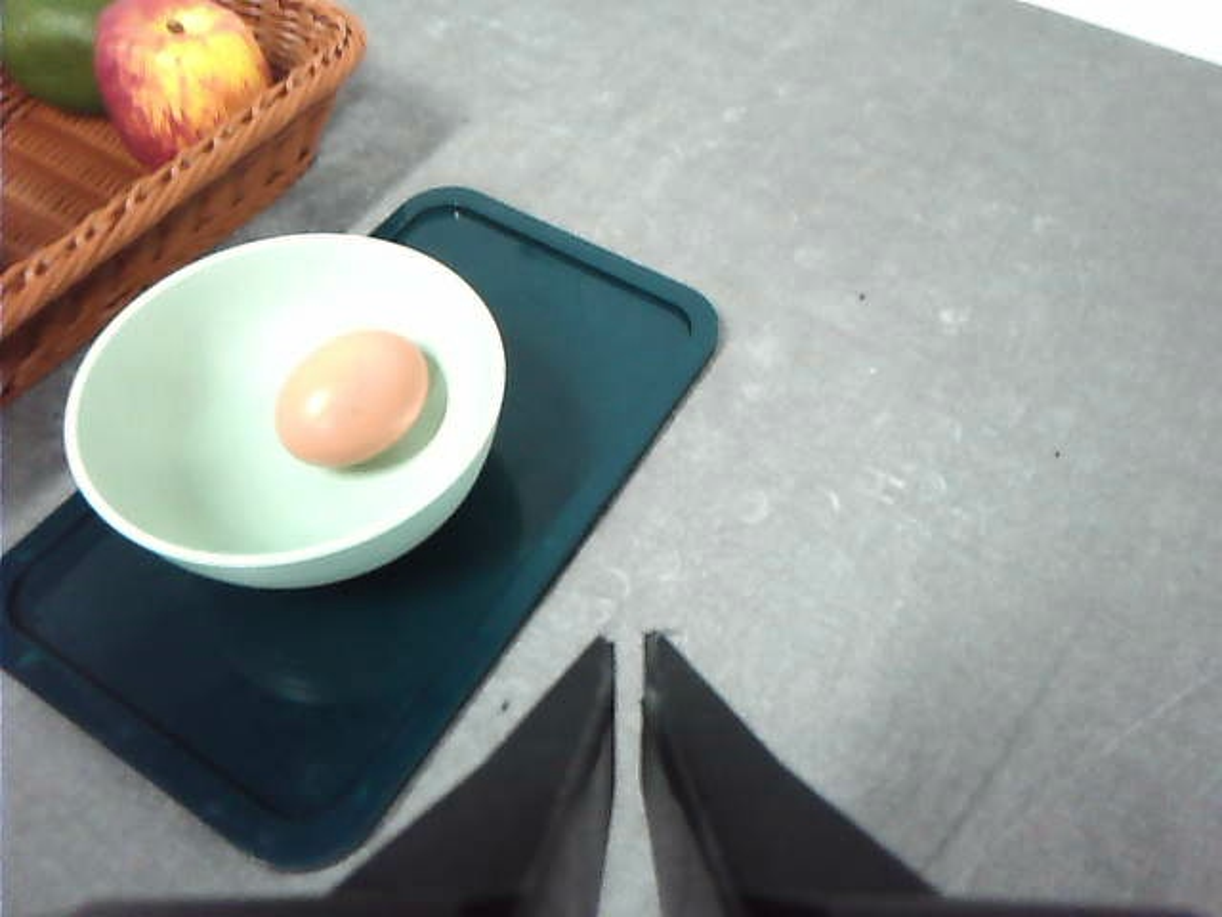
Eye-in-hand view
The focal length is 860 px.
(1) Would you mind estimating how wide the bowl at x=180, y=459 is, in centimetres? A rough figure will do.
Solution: About 13 centimetres.
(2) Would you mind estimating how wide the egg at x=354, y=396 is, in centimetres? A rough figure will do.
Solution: About 6 centimetres.
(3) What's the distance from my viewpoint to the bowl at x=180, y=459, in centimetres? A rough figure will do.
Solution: About 30 centimetres.
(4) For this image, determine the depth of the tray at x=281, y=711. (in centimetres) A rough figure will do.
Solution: About 28 centimetres.
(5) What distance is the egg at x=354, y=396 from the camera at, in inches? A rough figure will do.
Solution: About 12 inches.
